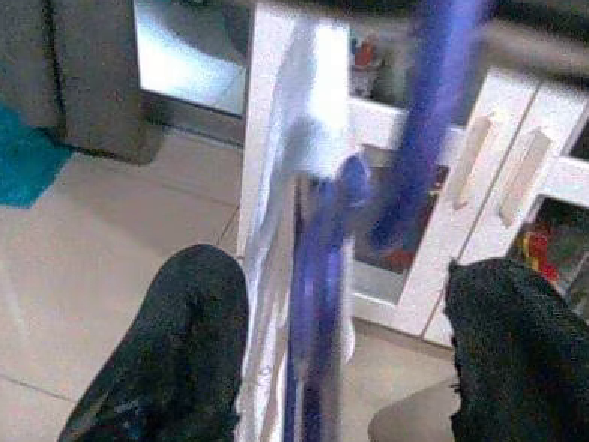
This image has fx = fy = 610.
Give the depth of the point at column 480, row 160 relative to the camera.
78.4 cm
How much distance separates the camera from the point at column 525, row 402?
7.0 cm
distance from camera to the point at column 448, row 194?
83.6 cm
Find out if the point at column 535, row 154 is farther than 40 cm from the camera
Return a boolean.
true
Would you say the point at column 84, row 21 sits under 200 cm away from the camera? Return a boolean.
true
